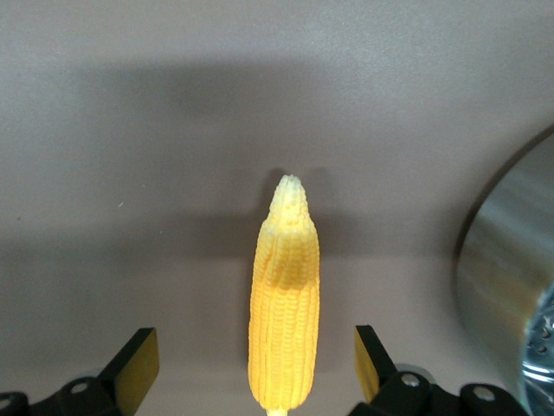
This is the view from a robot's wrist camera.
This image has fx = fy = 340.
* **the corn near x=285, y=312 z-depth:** 211 mm
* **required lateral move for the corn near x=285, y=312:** right
